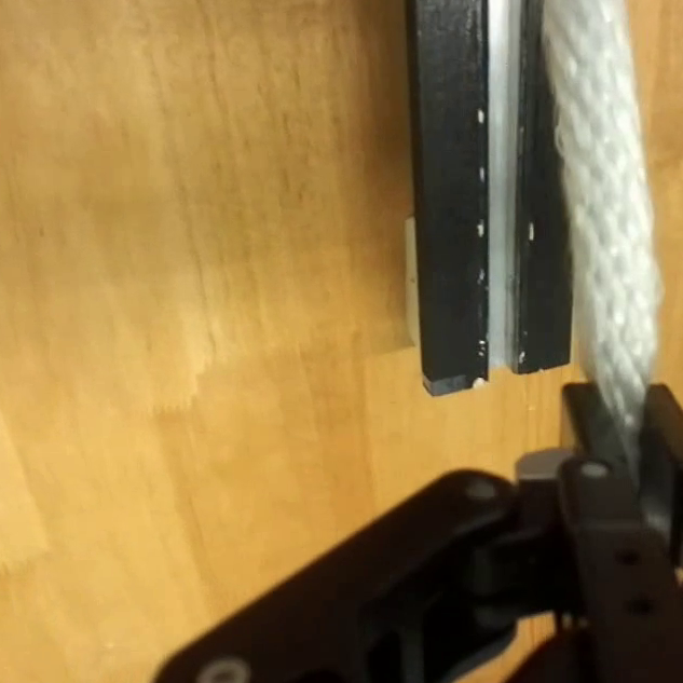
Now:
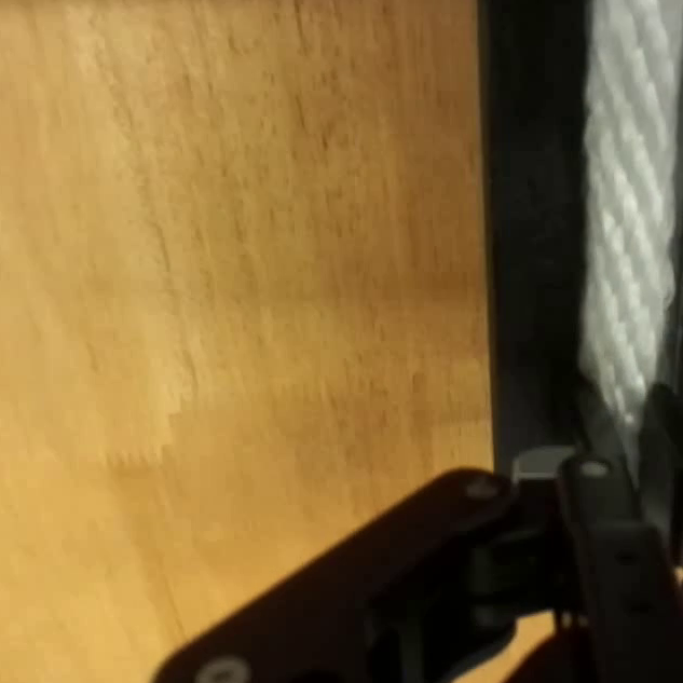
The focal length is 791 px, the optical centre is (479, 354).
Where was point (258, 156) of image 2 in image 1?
[259, 206]
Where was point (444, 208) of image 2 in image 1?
[369, 229]
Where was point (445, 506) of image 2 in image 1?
on the gripper
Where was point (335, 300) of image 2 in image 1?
[304, 290]
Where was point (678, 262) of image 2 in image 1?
[516, 252]
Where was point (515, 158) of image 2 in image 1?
[435, 206]
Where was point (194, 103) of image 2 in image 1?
[221, 177]
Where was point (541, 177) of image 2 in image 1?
[447, 215]
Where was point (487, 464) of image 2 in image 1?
[399, 386]
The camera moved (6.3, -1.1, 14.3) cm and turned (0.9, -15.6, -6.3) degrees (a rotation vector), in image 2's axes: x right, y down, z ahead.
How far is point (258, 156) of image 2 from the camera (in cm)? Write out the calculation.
In image 1: (259, 206)
Lens distortion: small
Corrected for the turn = (259, 206) rotated by (-0.9, 15.6, 6.3) degrees = (496, 213)
Parallax in x = 496 - 258 = 238 px
Pixels from centre = 496 - 479 = 17 px
Depth = (focal length · move right - pixels from centre · move ahead) / parallax = (791 · 6.3 - 17 · 14.3) / 238 = (4983.3 - 243.1) / 238 = 4740.2 / 238 = 19.9 cm
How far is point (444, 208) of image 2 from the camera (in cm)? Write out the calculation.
In image 1: (369, 229)
Lens distortion: small
Corrected for the turn = (369, 229) rotated by (-0.9, 15.6, 6.3) degrees = (599, 242)
Parallax in x = 599 - 444 = 155 px
Pixels from centre = 599 - 479 = 120 px
Depth = (focal length · move right - pixels from centre · move ahead) / parallax = (791 · 6.3 - 120 · 14.3) / 155 = (4983.3 - 1716) / 155 = 3267.3 / 155 = 21.1 cm
